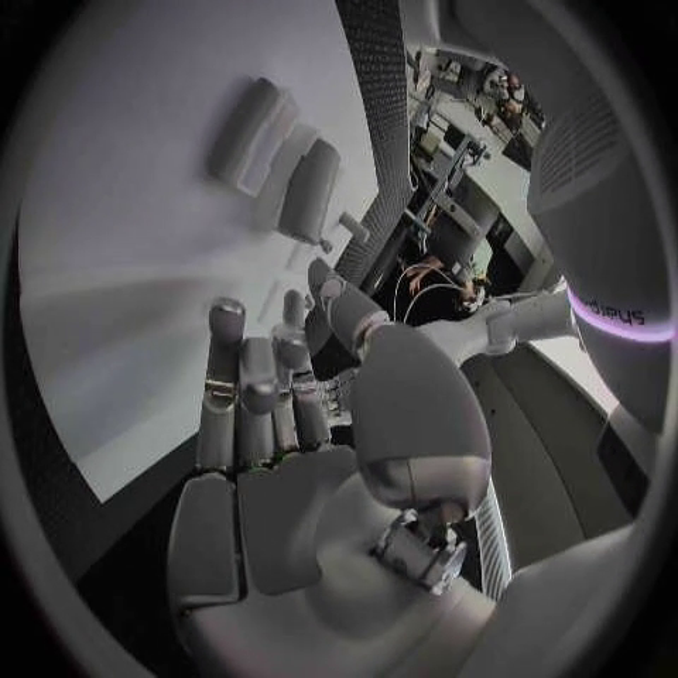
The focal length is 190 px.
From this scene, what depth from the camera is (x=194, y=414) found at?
19.8 centimetres

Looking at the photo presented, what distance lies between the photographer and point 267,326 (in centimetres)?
25.5

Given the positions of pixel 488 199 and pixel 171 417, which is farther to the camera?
pixel 488 199

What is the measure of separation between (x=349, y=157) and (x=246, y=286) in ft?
0.504

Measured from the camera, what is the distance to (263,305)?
215mm

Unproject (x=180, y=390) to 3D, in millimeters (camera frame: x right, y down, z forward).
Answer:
(-155, 43, 153)

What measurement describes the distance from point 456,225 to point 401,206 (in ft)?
2.495

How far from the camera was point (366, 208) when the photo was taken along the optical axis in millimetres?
299

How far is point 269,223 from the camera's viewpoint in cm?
14.4

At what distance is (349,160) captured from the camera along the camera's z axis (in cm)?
17.4

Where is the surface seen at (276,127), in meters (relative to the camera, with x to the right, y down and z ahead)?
(-0.033, -0.098, 0.082)

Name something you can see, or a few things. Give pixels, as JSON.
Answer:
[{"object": "palm", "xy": [283, 495]}]

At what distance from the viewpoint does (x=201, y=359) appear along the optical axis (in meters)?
0.163

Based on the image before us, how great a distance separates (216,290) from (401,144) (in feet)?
1.155

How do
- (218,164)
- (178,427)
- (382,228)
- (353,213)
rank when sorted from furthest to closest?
(382,228) > (353,213) > (178,427) > (218,164)

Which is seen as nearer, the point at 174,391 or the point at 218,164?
the point at 218,164

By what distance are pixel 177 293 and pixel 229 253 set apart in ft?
0.150

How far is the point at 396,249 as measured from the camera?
1.322 meters
